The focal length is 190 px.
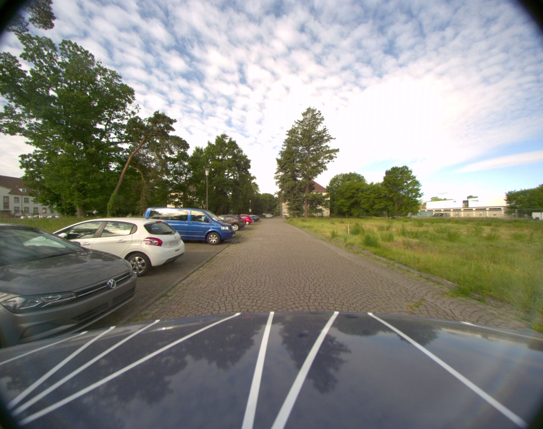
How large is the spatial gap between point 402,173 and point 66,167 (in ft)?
193

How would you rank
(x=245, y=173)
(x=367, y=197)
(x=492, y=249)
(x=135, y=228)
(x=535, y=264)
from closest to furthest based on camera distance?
(x=135, y=228) → (x=535, y=264) → (x=492, y=249) → (x=367, y=197) → (x=245, y=173)

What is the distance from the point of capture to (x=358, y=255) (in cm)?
808

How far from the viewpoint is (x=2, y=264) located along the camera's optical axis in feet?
10.6

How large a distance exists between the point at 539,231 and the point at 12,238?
81.5 ft

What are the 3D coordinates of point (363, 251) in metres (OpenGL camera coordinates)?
(3.91, -1.51, -8.18)

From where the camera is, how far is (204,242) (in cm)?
999

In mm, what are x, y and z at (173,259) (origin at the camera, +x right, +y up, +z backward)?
(-2854, -1222, -5477)

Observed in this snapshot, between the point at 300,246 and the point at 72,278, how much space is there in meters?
8.53

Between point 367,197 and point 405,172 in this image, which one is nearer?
point 405,172

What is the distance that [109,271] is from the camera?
10.1ft

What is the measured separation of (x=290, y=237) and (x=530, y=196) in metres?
123

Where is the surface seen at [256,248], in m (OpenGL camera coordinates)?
(-0.79, -1.56, -9.33)

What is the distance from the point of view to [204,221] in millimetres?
9822

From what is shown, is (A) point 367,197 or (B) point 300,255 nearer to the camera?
(B) point 300,255

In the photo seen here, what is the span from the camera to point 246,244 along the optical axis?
11.1 metres

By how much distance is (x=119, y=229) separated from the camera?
5.00 m

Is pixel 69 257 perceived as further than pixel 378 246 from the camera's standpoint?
No

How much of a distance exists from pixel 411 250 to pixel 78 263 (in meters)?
9.72

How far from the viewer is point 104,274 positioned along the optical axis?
292 cm

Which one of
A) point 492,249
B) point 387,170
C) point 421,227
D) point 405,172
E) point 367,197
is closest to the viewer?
point 492,249

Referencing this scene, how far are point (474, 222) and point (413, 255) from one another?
90.7 feet

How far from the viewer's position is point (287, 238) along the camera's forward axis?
13472mm
